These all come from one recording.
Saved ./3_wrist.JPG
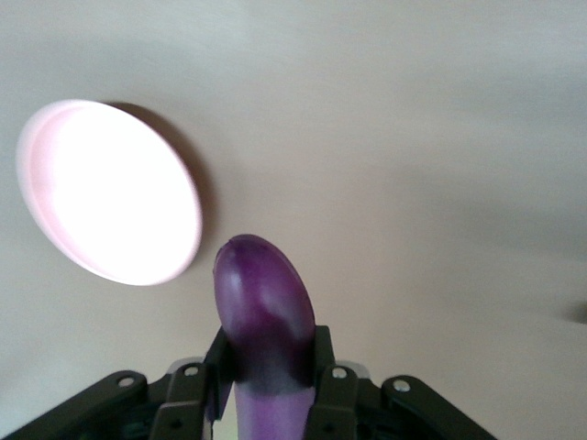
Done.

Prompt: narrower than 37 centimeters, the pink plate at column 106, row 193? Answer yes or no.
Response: Yes.

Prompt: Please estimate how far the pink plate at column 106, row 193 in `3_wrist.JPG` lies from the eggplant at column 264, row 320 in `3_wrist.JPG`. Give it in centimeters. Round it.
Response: About 32 centimeters.

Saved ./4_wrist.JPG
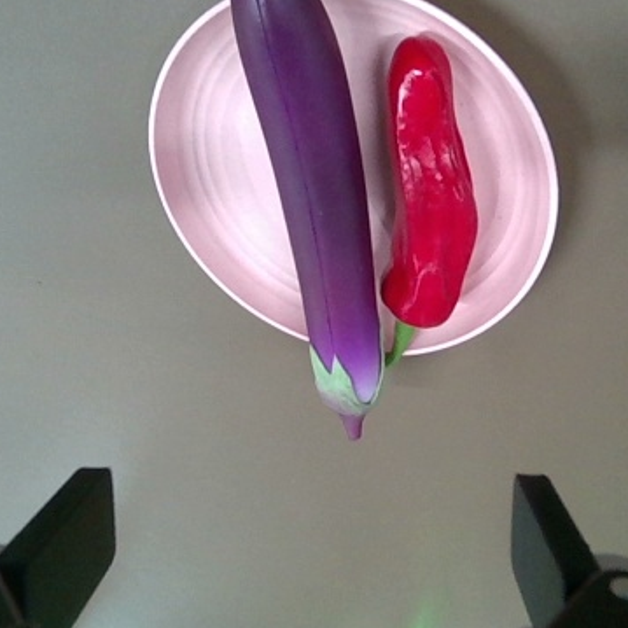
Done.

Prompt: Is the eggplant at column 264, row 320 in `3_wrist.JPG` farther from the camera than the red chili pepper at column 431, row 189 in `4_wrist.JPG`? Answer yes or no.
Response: No.

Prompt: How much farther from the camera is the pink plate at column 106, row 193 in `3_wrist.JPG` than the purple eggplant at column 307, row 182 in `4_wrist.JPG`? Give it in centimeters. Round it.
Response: 9 centimeters.

